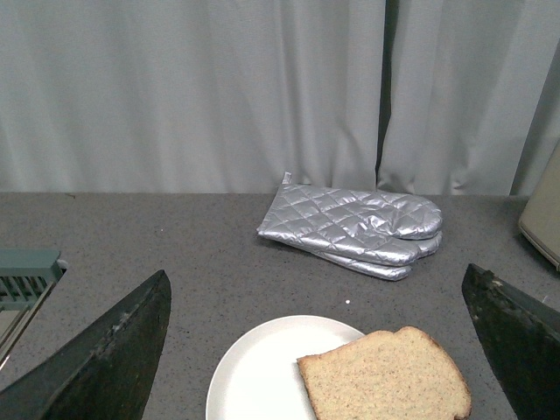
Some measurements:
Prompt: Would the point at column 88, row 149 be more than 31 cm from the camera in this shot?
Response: Yep.

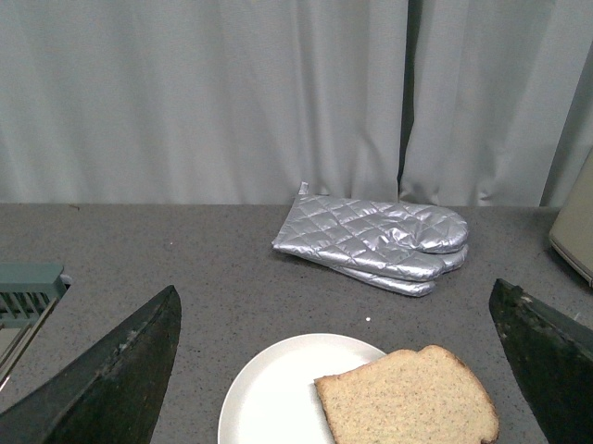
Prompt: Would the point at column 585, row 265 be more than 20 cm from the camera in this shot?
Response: Yep.

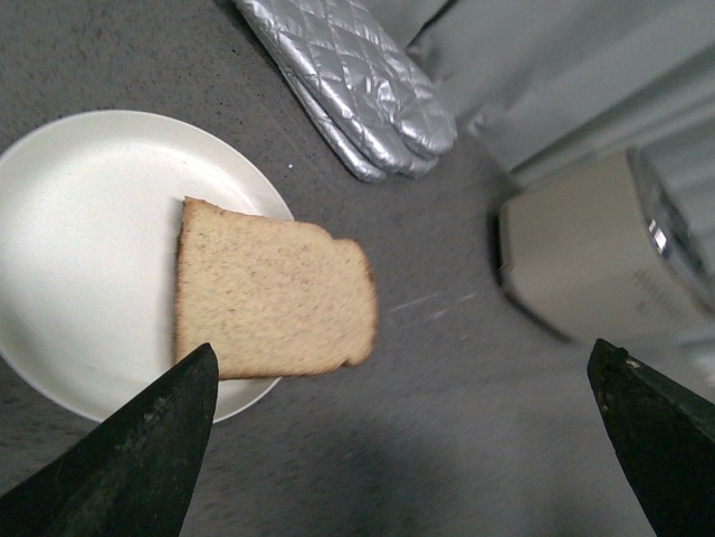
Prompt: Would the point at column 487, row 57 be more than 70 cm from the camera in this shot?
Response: Nope.

